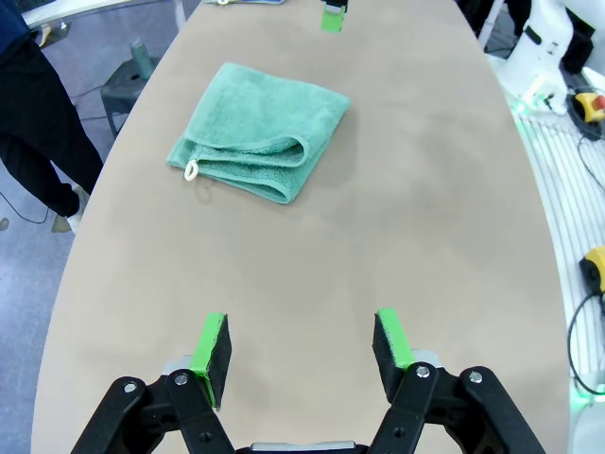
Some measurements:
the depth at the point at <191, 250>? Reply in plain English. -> The depth is 350 mm.
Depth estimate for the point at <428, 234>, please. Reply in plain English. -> It's roughly 366 mm from the lens.
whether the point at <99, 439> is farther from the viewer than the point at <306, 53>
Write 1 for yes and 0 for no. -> 0
